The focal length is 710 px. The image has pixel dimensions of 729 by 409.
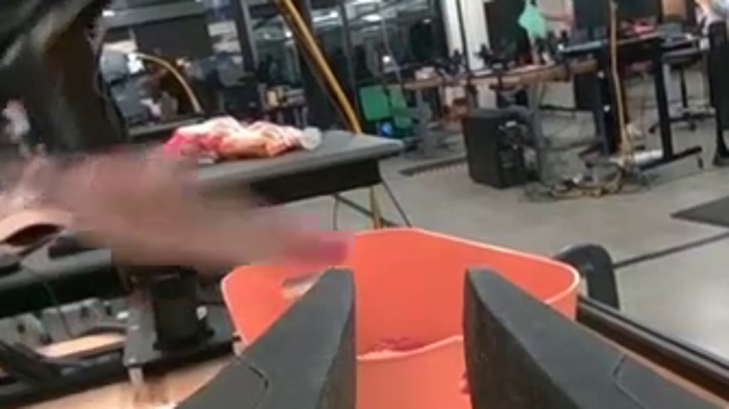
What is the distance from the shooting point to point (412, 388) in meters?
0.40

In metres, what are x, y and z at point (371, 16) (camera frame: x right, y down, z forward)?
(0.052, -1.503, 5.541)

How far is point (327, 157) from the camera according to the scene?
1095 millimetres

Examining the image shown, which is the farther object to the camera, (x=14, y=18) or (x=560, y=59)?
(x=560, y=59)

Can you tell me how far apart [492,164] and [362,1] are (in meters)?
1.75

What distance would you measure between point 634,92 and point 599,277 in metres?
4.30

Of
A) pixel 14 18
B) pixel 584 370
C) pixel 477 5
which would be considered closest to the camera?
pixel 584 370

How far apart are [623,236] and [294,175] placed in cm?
271.8

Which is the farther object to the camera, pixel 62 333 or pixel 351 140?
pixel 351 140

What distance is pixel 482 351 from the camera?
9.3 centimetres

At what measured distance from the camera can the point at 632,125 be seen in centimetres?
469.5

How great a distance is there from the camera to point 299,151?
1179mm

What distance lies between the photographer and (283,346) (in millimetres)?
77

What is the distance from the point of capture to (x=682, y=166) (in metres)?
4.61

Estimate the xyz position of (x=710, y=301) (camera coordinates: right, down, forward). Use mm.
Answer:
(1248, 347, 2560)

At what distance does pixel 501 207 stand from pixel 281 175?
3.42 meters

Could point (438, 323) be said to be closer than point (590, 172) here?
Yes

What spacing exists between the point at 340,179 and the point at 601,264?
45.8 cm

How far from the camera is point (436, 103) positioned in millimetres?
5730

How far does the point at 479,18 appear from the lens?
18.108 ft

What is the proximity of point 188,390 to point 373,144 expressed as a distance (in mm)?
565

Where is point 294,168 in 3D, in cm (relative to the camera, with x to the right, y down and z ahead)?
(-10.7, -5.6, 107.1)

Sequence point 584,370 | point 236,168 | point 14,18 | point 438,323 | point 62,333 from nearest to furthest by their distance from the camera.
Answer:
point 584,370 → point 14,18 → point 438,323 → point 62,333 → point 236,168
